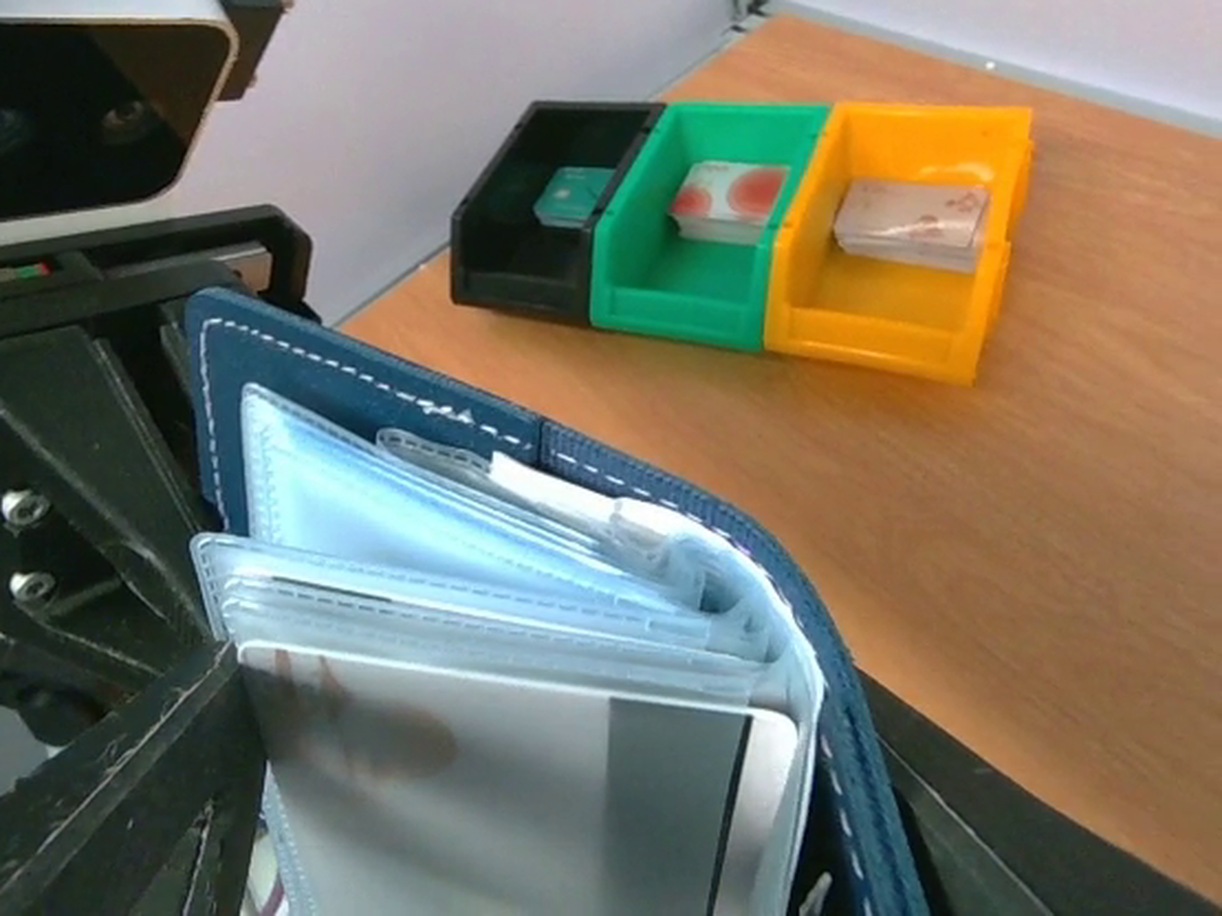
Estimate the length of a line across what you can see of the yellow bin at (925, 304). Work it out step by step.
True span ≈ 12.2 cm
Opposite edges: (789, 210), (1008, 249)
Span in the image = sqrt((1008 - 789)^2 + (249 - 210)^2) = 222 px
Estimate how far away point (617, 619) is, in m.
0.078
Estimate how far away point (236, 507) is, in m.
0.127
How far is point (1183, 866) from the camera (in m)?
0.341
